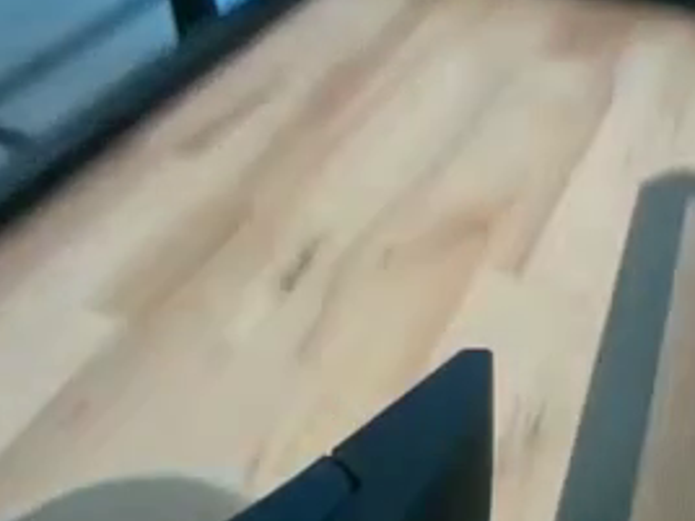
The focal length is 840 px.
<question>From the camera, how far is the surface at (597, 242)?</question>
<answer>41.8 centimeters.</answer>
<question>How far off is the surface at (372, 439) from whoever took this picture?</question>
<answer>8.0 centimeters.</answer>
<question>I want the one farther from the camera, the surface at (242, 314) or the surface at (3, 120).</question>
<answer>The surface at (3, 120).</answer>
<question>Distance of the surface at (597, 242) relative to the surface at (47, 92)?</question>
<answer>220.5 centimeters.</answer>
